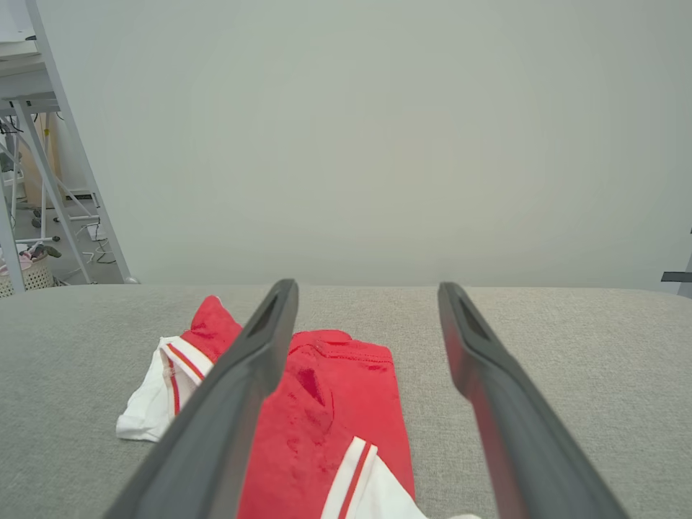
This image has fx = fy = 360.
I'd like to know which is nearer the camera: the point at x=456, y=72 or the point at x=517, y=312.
The point at x=517, y=312.

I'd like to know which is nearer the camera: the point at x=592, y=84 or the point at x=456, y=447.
The point at x=456, y=447.

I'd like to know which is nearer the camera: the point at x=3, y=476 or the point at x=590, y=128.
The point at x=3, y=476.

